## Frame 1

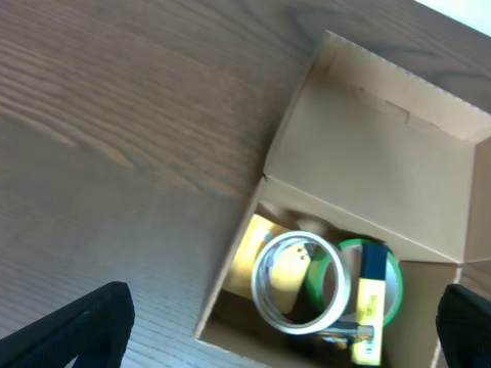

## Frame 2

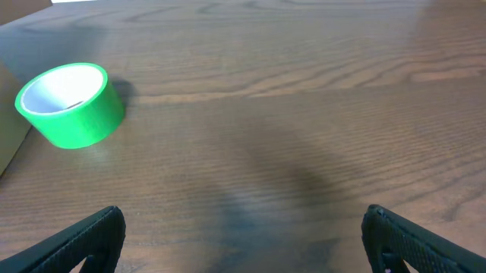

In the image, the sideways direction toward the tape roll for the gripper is left.
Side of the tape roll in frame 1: right.
